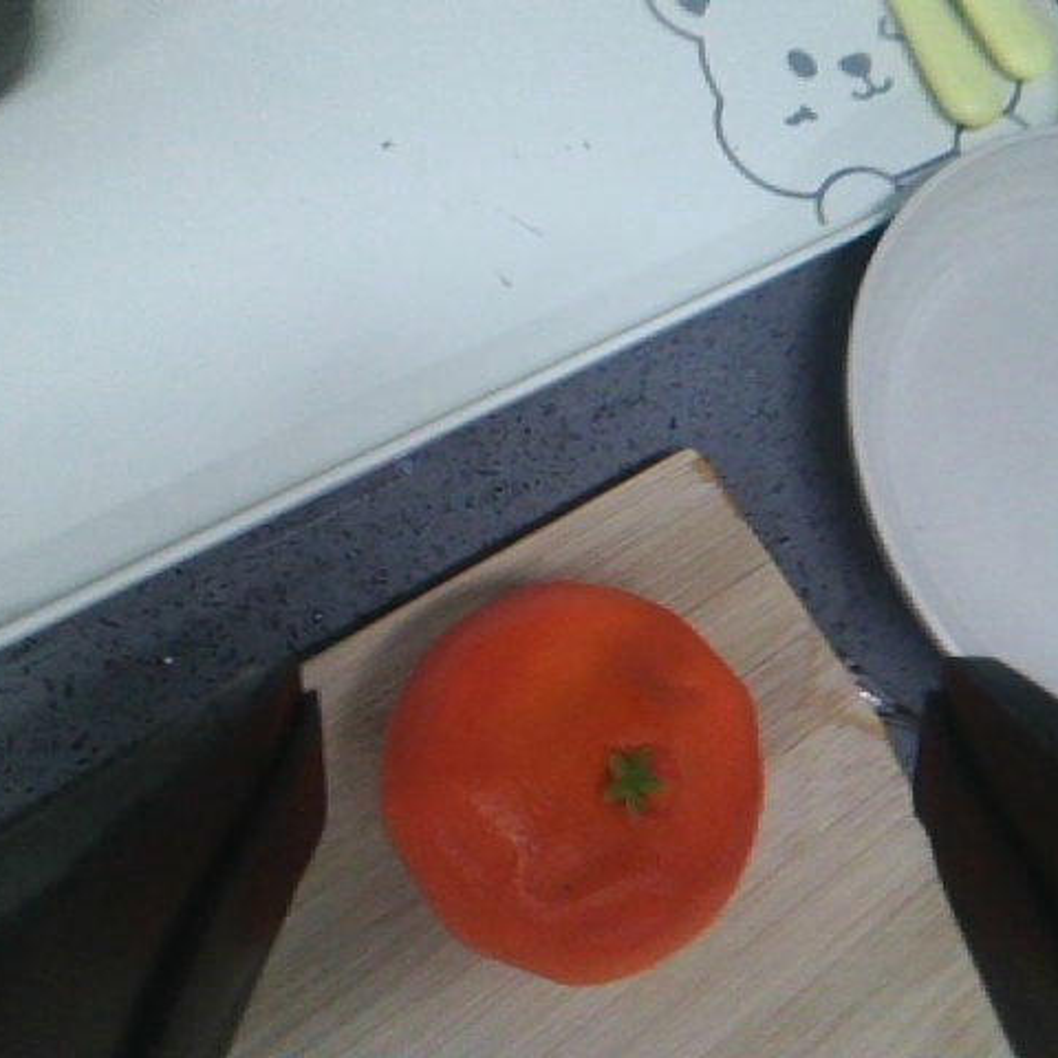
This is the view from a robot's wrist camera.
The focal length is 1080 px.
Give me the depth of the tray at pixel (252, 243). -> 26.9 centimetres
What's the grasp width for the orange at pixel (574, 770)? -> 6.9 centimetres
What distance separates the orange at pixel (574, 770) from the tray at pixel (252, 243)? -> 16.1 centimetres
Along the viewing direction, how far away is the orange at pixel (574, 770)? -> 18.3 centimetres
